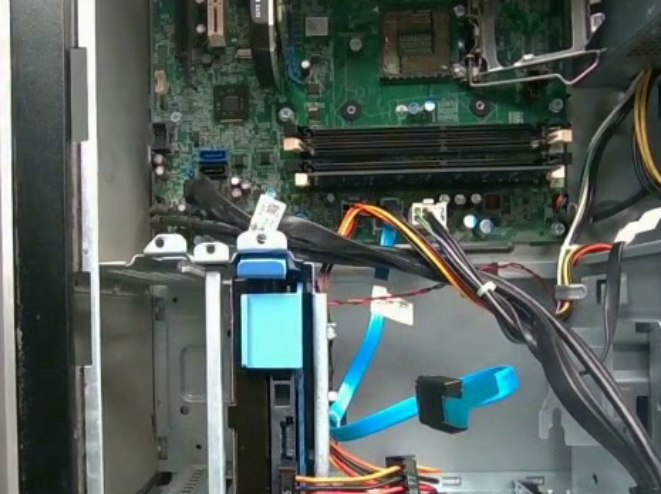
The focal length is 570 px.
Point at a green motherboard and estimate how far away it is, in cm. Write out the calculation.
Pixel: (371, 34)
Edges: (152, 105), (565, 105)
Size in the image = 565 - 152 = 413 px
True size ≈ 24.2 cm
Distance = focal length · true size / size in the image = 570 · 24.2 / 413 = 33.4 cm
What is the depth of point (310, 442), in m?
0.209
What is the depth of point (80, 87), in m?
0.189
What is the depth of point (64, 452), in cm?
18.6
